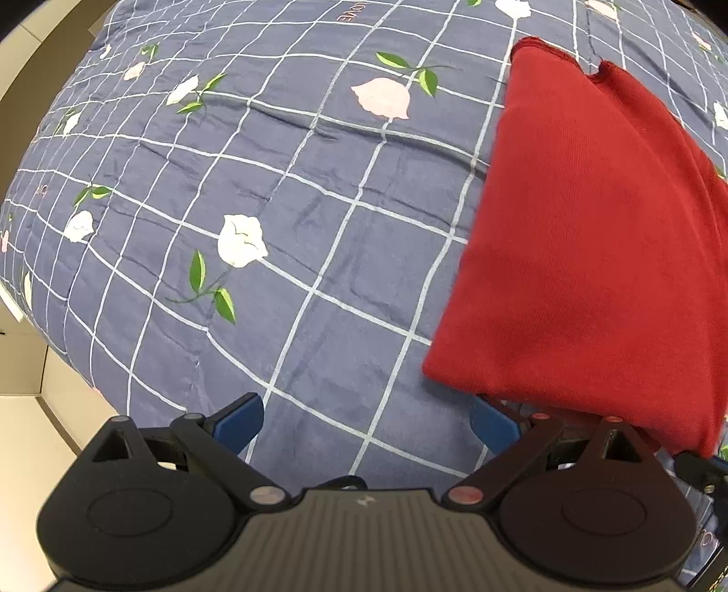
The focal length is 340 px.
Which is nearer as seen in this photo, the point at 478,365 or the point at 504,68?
the point at 478,365

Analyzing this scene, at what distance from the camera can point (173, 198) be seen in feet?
0.83

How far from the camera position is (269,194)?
0.782 ft

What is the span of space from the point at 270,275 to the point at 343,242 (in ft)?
0.18

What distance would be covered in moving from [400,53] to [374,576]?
344 millimetres

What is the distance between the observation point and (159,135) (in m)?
0.27

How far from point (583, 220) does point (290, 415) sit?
20.8 centimetres

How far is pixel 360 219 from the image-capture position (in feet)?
0.73

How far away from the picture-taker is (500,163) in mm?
162

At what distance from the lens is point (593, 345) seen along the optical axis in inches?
5.53

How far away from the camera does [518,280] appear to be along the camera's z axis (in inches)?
5.69

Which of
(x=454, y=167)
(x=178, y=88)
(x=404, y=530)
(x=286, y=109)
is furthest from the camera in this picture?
(x=178, y=88)

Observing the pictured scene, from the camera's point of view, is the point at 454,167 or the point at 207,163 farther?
the point at 207,163

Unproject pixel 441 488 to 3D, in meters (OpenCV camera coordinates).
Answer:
(0.046, 0.107, 0.188)

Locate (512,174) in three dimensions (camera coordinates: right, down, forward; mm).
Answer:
(78, -76, 157)

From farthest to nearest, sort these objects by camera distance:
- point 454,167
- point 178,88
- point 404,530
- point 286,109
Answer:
point 178,88
point 286,109
point 454,167
point 404,530

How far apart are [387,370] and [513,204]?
12.0cm

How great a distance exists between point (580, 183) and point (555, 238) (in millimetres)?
41

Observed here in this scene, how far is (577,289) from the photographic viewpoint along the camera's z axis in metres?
0.14

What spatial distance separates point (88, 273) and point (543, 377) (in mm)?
399

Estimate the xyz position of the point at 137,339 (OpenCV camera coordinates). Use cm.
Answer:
(-19.7, 1.9, 24.1)

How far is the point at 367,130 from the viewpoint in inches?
9.09
